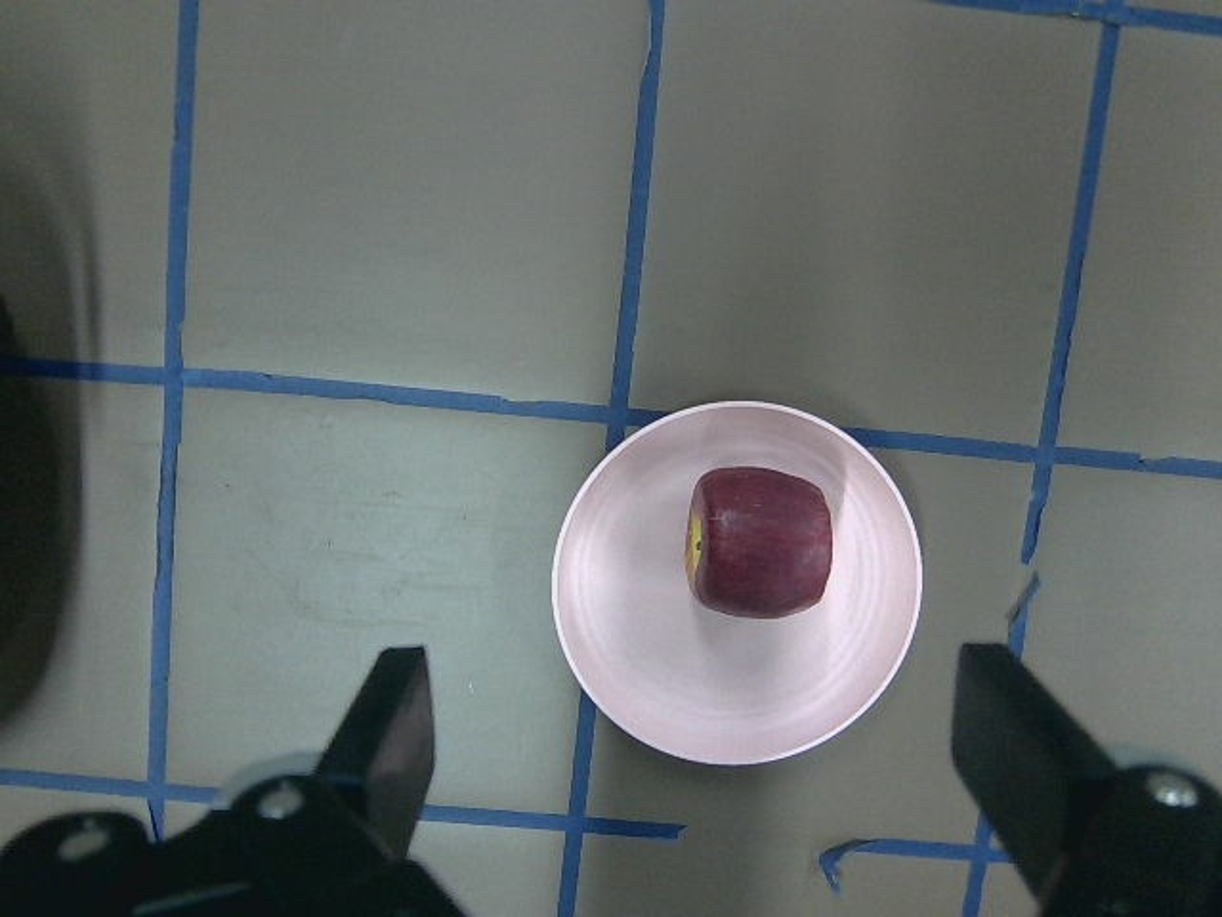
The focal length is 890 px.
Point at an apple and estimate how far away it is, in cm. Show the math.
Pixel: (762, 539)
Opposite edges: (759, 469), (759, 618)
Span in the image = 618 − 469 = 149 px
Physical span ≈ 7.0 cm
Distance = focal length × physical span ÷ span in the image = 890 × 7.0 ÷ 149 = 41.8 cm
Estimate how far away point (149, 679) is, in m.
0.486
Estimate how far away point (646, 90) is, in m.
0.446
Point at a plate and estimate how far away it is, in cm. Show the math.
Pixel: (631, 612)
Opposite edges: (554, 583), (923, 583)
Span in the image = 923 − 554 = 369 px
Physical span ≈ 19.2 cm
Distance = focal length × physical span ÷ span in the image = 890 × 19.2 ÷ 369 = 46.3 cm
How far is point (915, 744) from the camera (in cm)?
50.7
